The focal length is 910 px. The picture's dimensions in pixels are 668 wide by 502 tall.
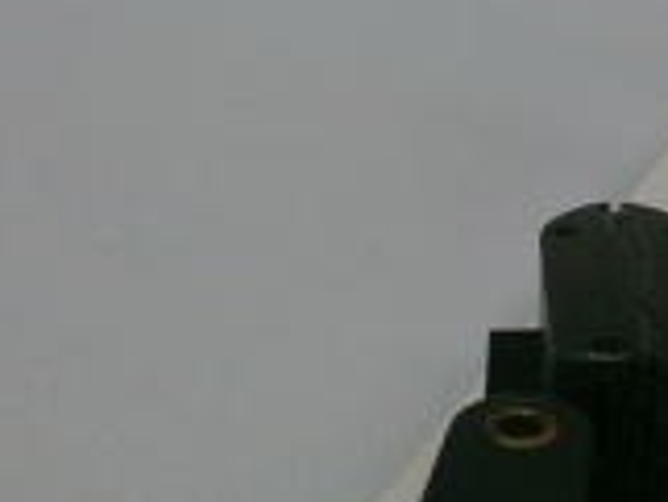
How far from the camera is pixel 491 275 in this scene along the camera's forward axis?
0.501 feet

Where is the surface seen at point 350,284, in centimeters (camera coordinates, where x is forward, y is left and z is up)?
(15.8, -0.4, -0.6)

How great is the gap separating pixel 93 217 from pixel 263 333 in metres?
0.044

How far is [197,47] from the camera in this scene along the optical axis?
20.0 cm

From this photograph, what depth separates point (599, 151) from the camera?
0.533 ft

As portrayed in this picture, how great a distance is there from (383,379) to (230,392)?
2.5 centimetres

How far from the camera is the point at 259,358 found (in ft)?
0.504

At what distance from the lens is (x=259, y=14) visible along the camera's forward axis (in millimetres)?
203

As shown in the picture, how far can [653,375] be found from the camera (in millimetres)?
72

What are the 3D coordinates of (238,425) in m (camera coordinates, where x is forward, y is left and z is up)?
(0.148, 0.014, -0.027)

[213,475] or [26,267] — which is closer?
[213,475]

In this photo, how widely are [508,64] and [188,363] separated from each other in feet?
0.276

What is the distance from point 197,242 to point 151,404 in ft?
0.102

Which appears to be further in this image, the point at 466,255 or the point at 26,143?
the point at 26,143

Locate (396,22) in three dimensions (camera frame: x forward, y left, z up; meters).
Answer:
(0.193, -0.014, 0.049)

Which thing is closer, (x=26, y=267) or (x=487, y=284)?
(x=487, y=284)

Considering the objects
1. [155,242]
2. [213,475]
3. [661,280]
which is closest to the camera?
[661,280]

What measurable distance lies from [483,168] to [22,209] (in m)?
0.086

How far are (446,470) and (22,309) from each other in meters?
0.120

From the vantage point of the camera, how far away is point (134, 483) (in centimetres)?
14.6

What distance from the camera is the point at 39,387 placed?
0.160m

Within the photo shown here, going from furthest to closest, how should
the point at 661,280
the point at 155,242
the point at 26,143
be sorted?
the point at 26,143
the point at 155,242
the point at 661,280

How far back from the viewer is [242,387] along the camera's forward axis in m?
0.151
